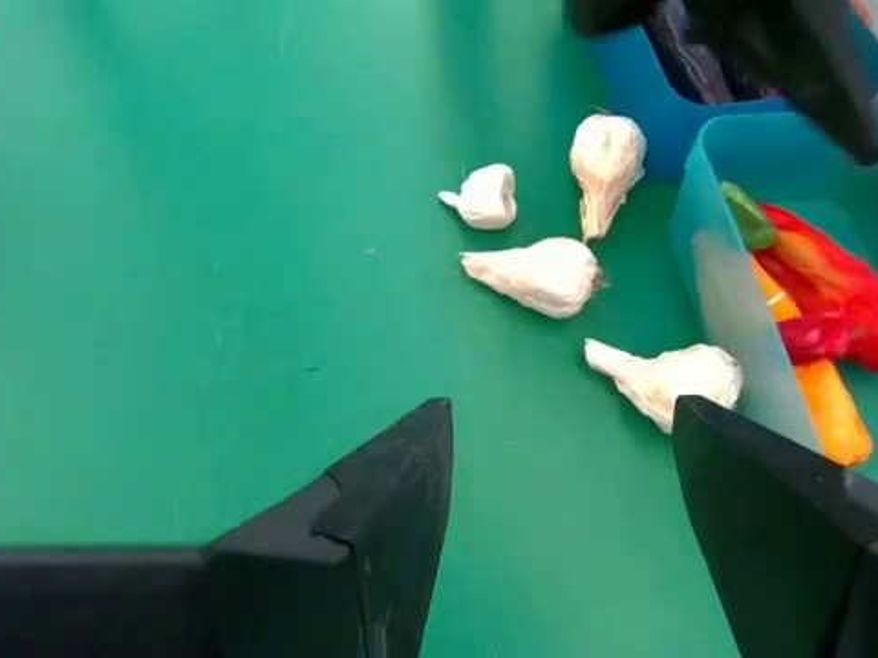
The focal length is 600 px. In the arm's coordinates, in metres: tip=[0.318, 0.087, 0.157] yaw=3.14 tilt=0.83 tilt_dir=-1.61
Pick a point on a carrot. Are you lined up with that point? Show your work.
Carrot: pixel (845, 441)
Where the gripper would land if lowered straight down: (508, 543)
Error right in the image: about 0.139 m
Error up in the image: about 0.037 m
Image right, in the arm's axes = (cos(yaw), sin(yaw)) = (cos(3.14), sin(3.14)) = (-1.000, 0.002)
Image up, in the arm's axes = (-sin(yaw), cos(yaw)) = (-0.002, -1.000)
Move = error right * image right + error up * image up = 0.139 * (-1.000, 0.002) + 0.037 * (-0.002, -1.000) = (-0.139, -0.037) m
New position = tip + move = (0.318, 0.087) + (-0.139, -0.037) = (0.179, 0.050) m
Distance to move = sqrt((-0.139)^2 + (-0.037)^2) = 0.144 m
Lined up (within 0.02 m)? 0.144 >= 0.02, so no
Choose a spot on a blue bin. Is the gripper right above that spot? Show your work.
Blue bin: pixel (642, 99)
Where the gripper would land if lowered straight down: (508, 543)
Error right in the image: about 0.070 m
Error up in the image: about 0.218 m
Image right, in the arm's axes = (cos(yaw), sin(yaw)) = (cos(3.14), sin(3.14)) = (-1.000, 0.002)
Image up, in the arm's axes = (-sin(yaw), cos(yaw)) = (-0.002, -1.000)
Move = error right * image right + error up * image up = 0.070 * (-1.000, 0.002) + 0.218 * (-0.002, -1.000) = (-0.070, -0.218) m
New position = tip + move = (0.318, 0.087) + (-0.070, -0.218) = (0.248, -0.131) m
Distance to move = sqrt((-0.070)^2 + (-0.218)^2) = 0.229 m
Lined up (within 0.02 m)? 0.229 >= 0.02, so no
